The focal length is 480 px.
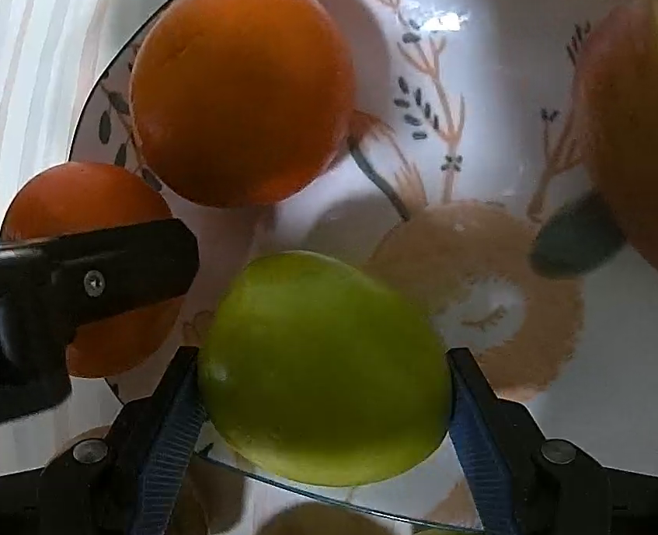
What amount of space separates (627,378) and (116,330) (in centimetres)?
13.9

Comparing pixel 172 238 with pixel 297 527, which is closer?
pixel 172 238

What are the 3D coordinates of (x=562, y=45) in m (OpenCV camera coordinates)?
(0.067, -0.062, 0.114)

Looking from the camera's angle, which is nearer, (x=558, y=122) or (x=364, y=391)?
(x=364, y=391)

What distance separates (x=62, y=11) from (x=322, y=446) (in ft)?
0.856

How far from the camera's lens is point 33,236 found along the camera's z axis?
115 millimetres

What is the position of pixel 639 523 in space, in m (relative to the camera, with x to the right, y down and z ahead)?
(0.052, 0.044, 0.060)

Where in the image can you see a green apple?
(325,367)

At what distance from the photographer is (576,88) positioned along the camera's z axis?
11.6 cm

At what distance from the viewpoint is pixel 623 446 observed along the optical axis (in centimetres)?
10.7

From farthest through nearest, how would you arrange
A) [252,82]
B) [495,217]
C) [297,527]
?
[297,527] > [495,217] > [252,82]

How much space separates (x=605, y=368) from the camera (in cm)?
11.3

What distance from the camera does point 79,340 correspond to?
11.8 cm

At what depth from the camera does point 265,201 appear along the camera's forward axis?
126 mm

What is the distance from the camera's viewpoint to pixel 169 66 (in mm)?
105

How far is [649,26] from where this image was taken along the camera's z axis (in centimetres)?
6.4

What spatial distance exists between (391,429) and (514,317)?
0.051 m

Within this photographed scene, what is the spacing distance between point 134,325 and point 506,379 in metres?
0.102
